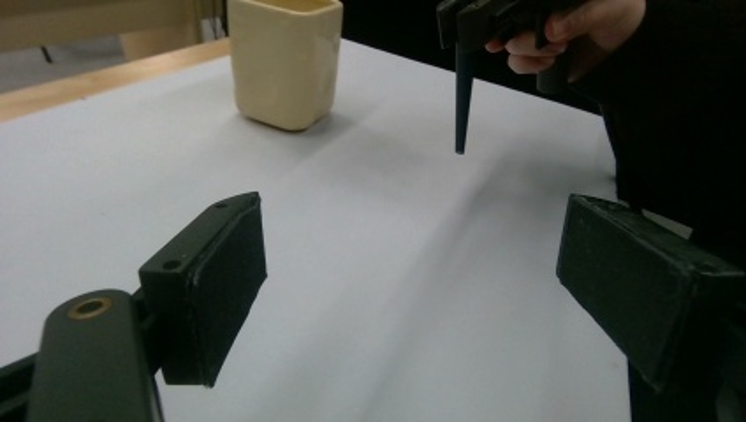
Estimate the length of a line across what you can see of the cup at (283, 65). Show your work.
Physical size ≈ 9.5 cm
Endpoints: (233, 65), (336, 65)
Apparent size = 336 - 233 = 103 px
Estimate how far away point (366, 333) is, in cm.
21.9
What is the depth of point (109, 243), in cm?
24.1
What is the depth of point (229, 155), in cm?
33.3
